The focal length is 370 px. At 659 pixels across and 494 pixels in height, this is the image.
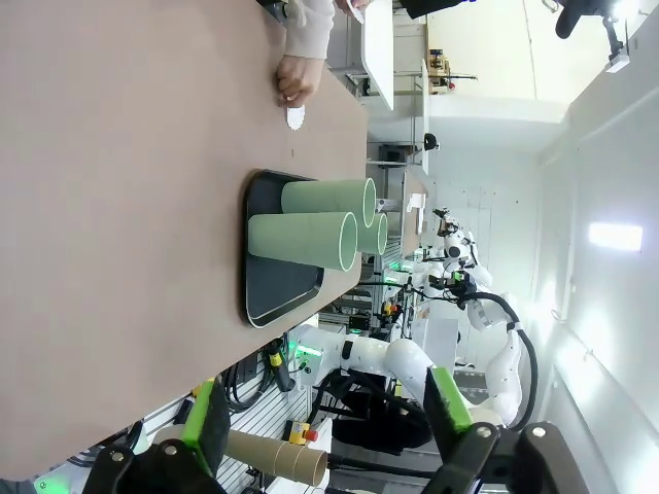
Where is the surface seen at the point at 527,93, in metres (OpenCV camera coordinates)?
(2.654, -2.077, 4.120)

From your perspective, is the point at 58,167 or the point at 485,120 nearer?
the point at 58,167

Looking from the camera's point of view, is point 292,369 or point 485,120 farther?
point 485,120

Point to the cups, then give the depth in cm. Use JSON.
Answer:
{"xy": [310, 239], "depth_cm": 51.7}

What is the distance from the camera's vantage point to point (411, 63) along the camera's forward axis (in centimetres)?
380.1

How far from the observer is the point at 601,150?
289.5 centimetres

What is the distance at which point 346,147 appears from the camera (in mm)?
1018

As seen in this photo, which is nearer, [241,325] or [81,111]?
[81,111]

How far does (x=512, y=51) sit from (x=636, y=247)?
3278mm

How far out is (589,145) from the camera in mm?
3174

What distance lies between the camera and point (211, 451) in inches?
4.05

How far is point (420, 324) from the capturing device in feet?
8.73

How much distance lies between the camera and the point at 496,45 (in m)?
4.18

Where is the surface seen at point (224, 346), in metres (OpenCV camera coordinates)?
(-0.153, 0.144, 0.539)

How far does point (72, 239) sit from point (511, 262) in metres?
5.45

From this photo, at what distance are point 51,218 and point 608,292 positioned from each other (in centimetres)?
366.7

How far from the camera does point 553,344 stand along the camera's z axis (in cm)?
369.1

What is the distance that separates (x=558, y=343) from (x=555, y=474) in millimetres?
4424
